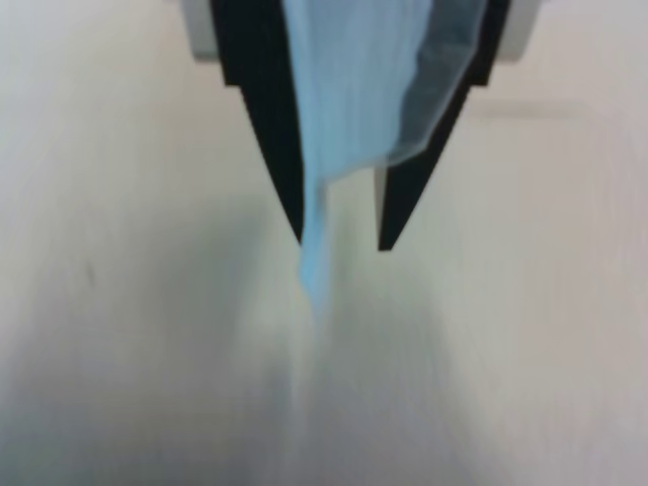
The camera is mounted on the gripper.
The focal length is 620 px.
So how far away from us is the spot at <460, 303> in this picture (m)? ~0.151 m.
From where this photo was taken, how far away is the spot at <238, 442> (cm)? ~12.5 cm.
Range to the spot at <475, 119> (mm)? ~187 mm.
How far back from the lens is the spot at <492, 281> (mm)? ~155 mm.
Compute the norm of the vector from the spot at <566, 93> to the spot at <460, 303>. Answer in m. ~0.089 m.
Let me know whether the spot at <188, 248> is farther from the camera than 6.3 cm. Yes.
